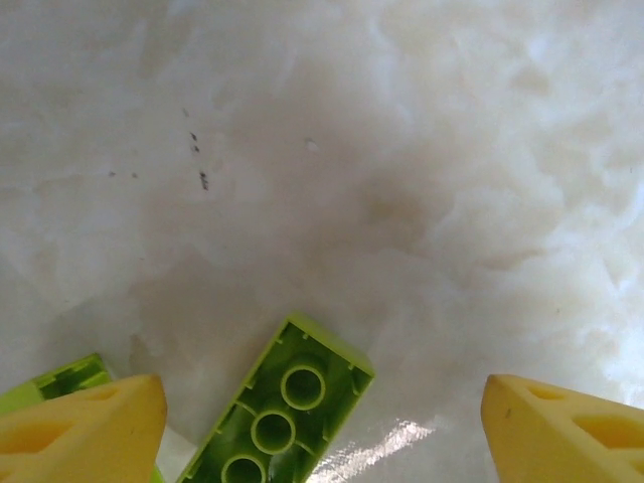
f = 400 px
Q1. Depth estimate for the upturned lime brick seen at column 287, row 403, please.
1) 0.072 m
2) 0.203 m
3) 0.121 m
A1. 3) 0.121 m

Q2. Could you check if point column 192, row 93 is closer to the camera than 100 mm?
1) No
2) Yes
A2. 1) No

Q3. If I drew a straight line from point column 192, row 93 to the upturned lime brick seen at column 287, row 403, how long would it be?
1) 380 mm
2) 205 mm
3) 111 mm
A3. 3) 111 mm

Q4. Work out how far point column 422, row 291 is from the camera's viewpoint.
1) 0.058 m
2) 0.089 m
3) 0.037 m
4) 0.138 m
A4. 4) 0.138 m

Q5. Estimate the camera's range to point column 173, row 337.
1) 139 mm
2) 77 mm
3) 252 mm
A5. 1) 139 mm

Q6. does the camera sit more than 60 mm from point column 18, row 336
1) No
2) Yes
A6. 2) Yes

